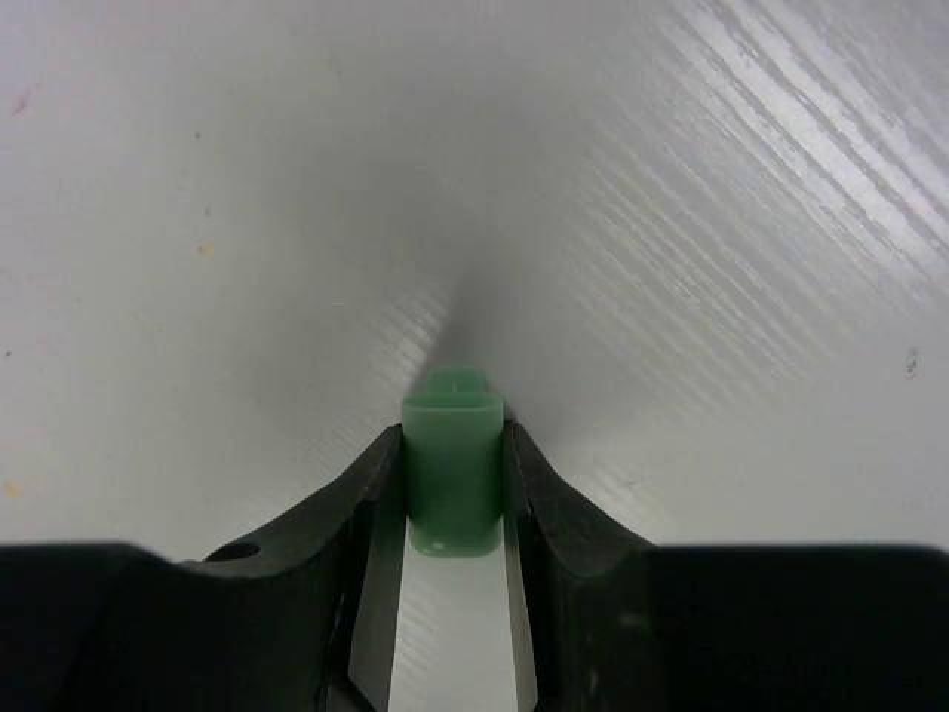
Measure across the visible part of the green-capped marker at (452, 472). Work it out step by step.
Physical span ≈ 4.5 cm
Edge pixels: (452, 368), (452, 555)
Apparent span = 555 - 368 = 187 px
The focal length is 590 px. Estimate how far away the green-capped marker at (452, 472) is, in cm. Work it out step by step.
Distance from the camera = focal length · physical span / apparent span = 590 · 4.5 / 187 = 14.2 cm
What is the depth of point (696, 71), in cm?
11.5
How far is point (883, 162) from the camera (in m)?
0.116
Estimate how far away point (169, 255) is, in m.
0.151
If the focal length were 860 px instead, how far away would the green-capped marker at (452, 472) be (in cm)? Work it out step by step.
Distance from the camera = focal length · physical span / apparent span = 860 · 4.5 / 187 = 20.7 cm
